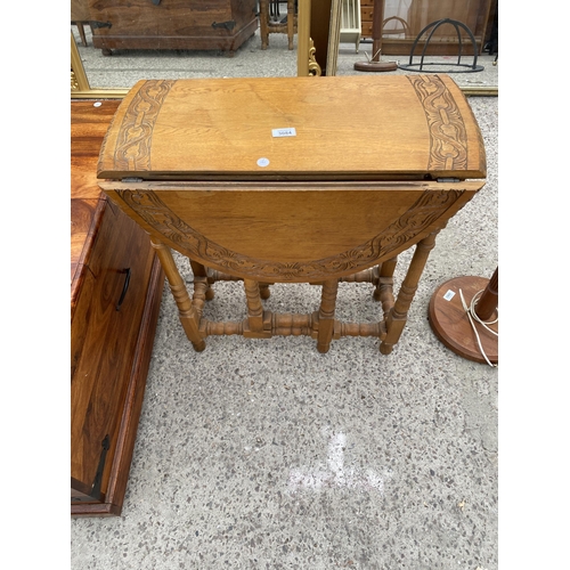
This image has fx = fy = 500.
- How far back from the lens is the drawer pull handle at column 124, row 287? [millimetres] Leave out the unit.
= 1173
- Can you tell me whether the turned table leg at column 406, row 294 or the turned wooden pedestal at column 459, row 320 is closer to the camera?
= turned table leg
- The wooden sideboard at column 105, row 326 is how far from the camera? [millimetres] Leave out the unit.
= 1085
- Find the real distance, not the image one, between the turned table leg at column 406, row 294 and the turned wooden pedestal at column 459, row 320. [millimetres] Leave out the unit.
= 298
